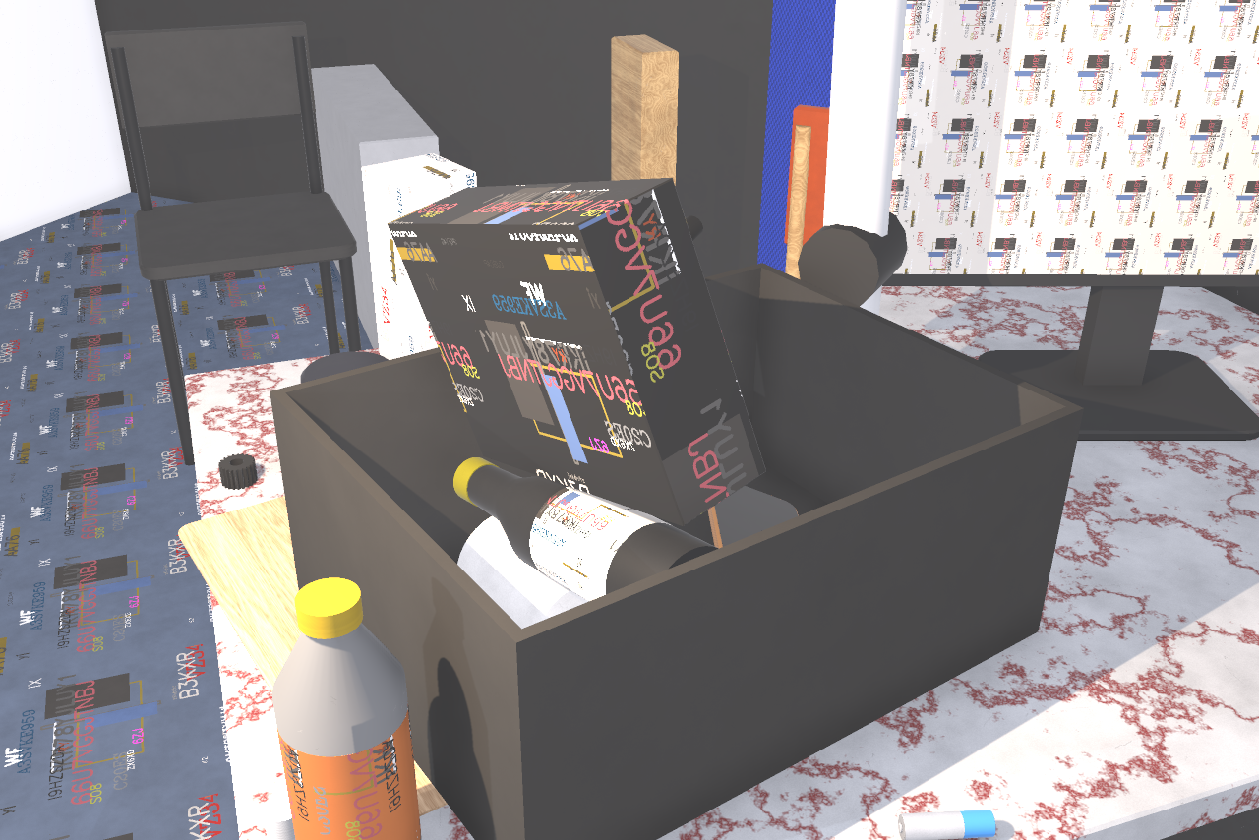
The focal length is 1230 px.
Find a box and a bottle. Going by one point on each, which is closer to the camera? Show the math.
Box: pixel (584, 339), depth ≈ 61.5 cm
Bottle: pixel (575, 530), depth ≈ 69.3 cm
Comparison: 61.5 < 69.3
Closer to the camera: box
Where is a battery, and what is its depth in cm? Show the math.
Location: (946, 825)
Opposite edges: (898, 827), (994, 823)
Apparent size = √((994 - 898)² + (827 - 823)²) = 96 px
Physical size ≈ 5.3 cm
Depth = focal length · physical size / apparent size = 1230 · 5.3 / 96 = 67.9 cm
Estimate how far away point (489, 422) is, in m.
0.774
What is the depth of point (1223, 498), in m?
0.984
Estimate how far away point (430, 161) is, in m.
1.088
